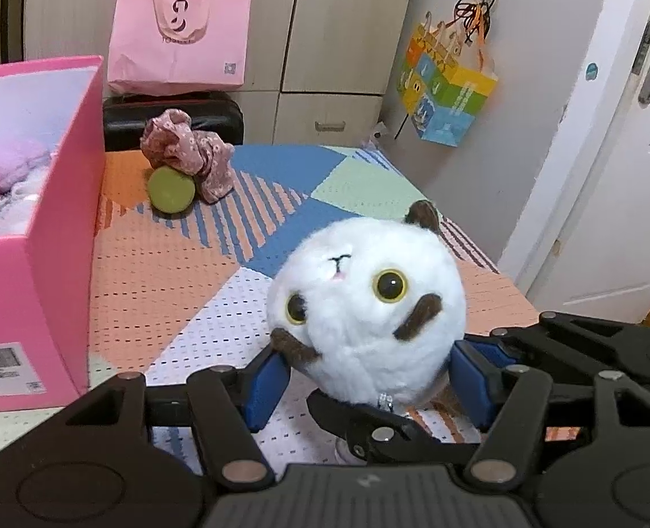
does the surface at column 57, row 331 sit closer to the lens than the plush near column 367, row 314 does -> no
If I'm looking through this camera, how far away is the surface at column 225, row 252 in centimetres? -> approx. 31.1 cm
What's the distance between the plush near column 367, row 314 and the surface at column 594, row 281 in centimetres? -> approx. 114.9 cm
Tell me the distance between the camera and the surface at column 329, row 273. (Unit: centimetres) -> approx. 13.8 cm
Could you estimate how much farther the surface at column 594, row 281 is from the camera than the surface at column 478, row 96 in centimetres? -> approx. 19.5 cm
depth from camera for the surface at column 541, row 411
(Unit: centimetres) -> approx. 7.6 cm
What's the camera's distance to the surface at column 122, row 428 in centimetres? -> approx. 6.9 cm
